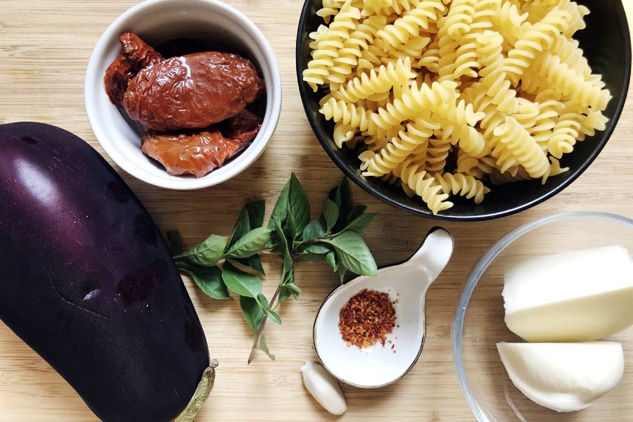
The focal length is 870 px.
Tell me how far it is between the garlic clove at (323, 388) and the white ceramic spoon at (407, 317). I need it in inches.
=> 2.1 in.
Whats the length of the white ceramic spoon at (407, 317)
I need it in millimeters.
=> 87 mm.
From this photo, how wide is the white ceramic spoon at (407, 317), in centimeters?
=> 4.8 cm.
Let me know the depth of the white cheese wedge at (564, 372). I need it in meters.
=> 0.377 m.
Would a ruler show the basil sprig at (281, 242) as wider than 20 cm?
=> No.
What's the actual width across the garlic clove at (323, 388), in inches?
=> 0.5 in.
